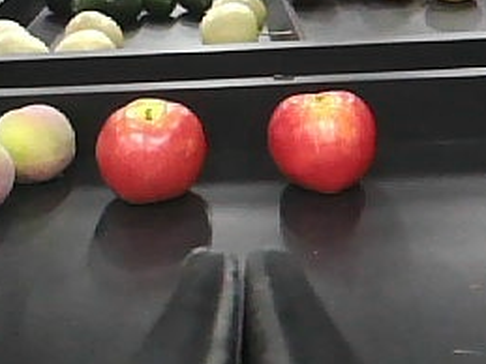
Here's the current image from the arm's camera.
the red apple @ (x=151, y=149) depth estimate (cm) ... 79.5
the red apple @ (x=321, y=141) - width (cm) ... 9.5
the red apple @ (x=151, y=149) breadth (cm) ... 9.5
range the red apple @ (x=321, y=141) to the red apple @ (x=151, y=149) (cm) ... 14.7
